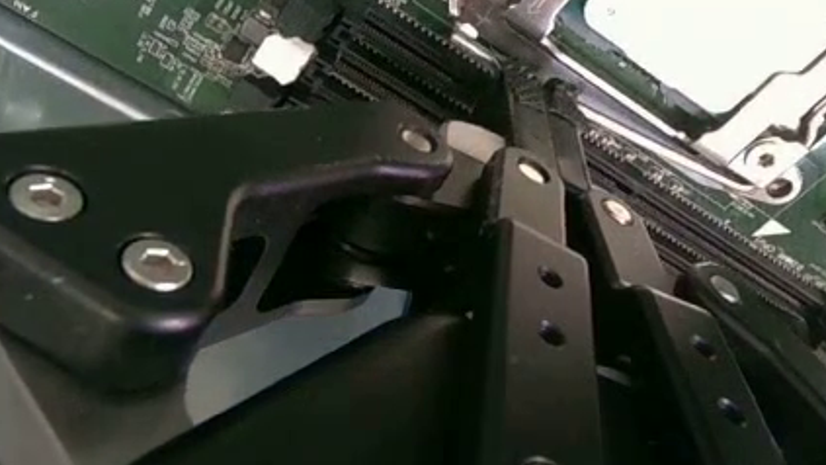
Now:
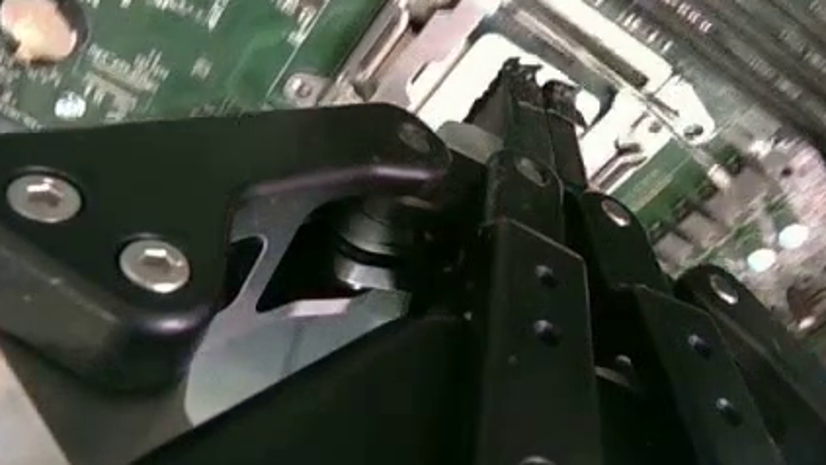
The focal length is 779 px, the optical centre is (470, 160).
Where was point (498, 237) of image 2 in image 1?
on the gripper
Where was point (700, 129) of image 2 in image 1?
out of view
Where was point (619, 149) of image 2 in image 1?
out of view
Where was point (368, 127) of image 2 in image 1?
on the gripper
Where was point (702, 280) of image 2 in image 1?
on the gripper
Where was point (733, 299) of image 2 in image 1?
on the gripper
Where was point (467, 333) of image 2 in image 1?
on the gripper
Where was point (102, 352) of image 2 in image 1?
on the gripper
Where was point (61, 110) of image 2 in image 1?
out of view
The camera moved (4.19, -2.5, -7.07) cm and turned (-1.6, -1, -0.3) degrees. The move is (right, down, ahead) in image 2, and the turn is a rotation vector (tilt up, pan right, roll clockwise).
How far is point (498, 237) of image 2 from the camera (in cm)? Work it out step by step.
Match in image 1: it moves with the camera, so can't triangulate
Depth ≈ 9.6 cm
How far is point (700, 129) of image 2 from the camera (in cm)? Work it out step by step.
Match in image 1: out of view, so can't triangulate
Depth ≈ 21.4 cm
